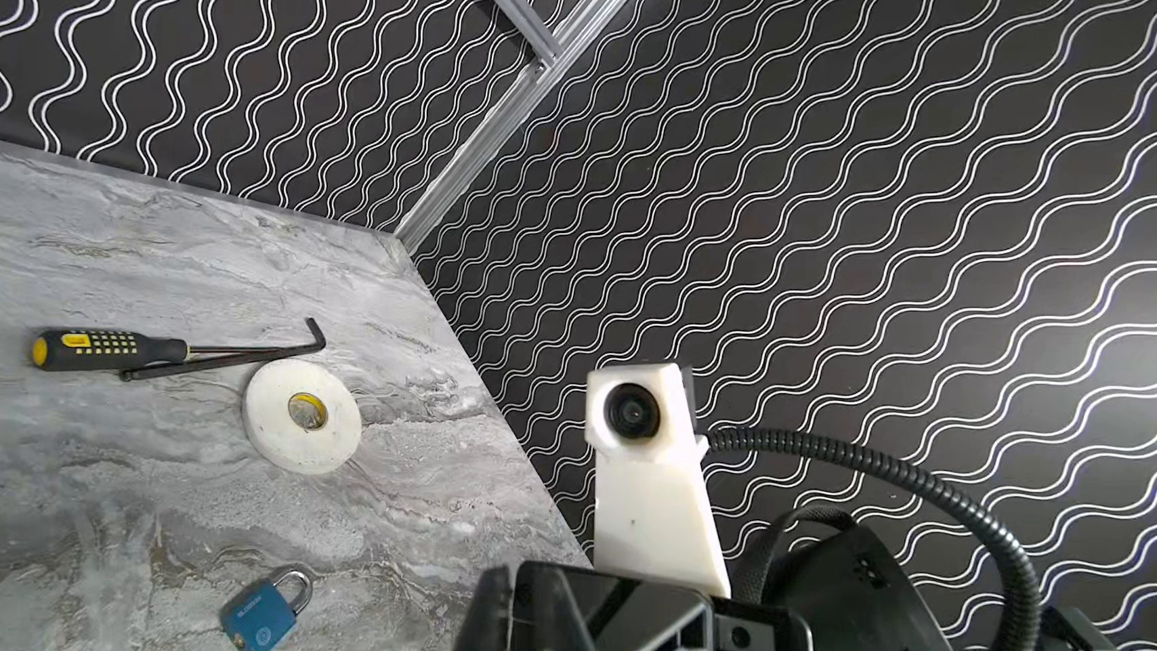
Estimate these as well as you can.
In actual dimensions, is the blue padlock or the white tape roll shorter in length?
blue padlock

Horizontally speaking, does the white tape roll need to move left or right to be in the middle of the image?
right

Up or down in the image: which way must the blue padlock move to reach the white tape roll?
up

